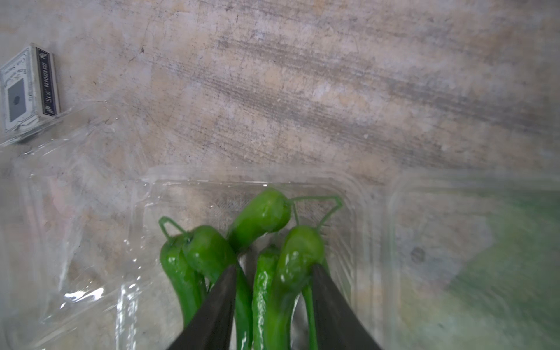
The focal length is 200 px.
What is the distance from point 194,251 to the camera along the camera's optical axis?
0.344 feet

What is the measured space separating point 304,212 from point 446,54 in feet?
0.449

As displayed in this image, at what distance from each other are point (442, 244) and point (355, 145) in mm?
77

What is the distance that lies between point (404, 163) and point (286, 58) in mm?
114

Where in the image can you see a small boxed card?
(27, 88)

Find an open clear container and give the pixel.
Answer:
[357, 211]

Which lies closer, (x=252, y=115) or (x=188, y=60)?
(x=252, y=115)

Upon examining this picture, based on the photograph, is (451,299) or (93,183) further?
(93,183)

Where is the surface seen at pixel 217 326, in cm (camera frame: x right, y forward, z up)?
(-1.9, 6.6, -5.0)

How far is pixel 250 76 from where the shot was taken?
0.166m

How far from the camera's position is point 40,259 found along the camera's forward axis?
0.215 metres

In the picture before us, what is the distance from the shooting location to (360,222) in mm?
134

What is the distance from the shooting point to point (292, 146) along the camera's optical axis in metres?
0.151

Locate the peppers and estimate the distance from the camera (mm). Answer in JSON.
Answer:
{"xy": [287, 266], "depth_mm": 94}

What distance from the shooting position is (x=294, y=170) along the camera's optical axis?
149 mm

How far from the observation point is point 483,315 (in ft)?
0.371

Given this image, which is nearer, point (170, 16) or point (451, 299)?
point (451, 299)

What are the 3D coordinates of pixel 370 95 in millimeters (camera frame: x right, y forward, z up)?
(70, 139, 48)

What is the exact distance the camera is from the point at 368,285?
0.130m

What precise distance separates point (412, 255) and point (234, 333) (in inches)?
5.10
